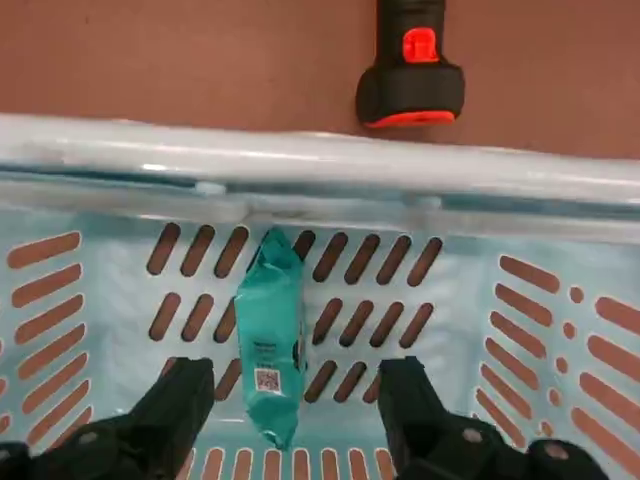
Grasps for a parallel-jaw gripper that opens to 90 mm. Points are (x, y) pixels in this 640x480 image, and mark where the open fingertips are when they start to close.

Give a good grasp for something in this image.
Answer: [[225, 332], [314, 330]]

